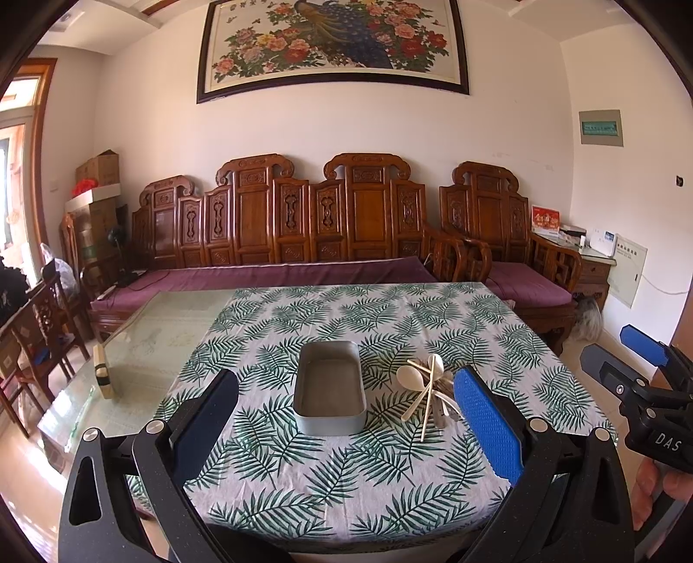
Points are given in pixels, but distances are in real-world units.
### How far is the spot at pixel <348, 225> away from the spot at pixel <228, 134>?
3.3 feet

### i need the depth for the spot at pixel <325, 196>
4.9 feet

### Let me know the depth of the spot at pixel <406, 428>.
1.3 feet

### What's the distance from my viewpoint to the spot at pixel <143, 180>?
4.6 feet

